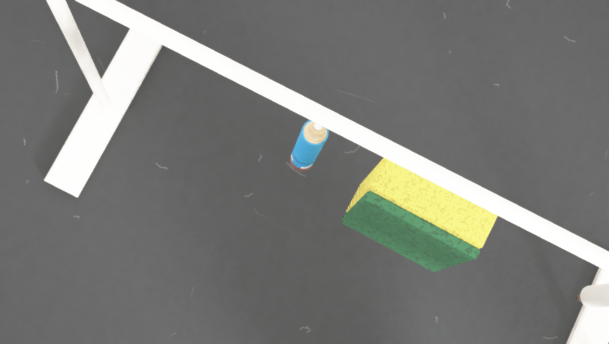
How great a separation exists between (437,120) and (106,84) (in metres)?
0.290

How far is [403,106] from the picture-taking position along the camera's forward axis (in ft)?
2.786

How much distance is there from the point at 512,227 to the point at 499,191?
3.3cm

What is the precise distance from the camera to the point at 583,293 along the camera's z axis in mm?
637

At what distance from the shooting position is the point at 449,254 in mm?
554

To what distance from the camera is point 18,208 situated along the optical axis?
2.638 ft

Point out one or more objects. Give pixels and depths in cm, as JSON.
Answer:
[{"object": "sponge", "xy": [418, 218], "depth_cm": 53.0}]

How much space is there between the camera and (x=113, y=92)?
816 millimetres

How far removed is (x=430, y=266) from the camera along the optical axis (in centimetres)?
62.3

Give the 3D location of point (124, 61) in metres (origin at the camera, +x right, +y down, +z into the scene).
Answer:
(-0.154, -0.095, 0.821)

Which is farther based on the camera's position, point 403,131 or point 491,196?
point 403,131

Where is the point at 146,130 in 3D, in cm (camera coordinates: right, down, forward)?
(-13.7, -3.6, 82.5)

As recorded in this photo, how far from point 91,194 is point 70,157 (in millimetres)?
36

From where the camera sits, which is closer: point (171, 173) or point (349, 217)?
point (349, 217)

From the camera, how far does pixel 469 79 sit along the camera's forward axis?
859 mm

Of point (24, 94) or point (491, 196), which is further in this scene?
point (24, 94)

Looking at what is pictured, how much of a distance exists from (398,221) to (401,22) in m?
0.362

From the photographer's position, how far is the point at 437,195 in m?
0.533
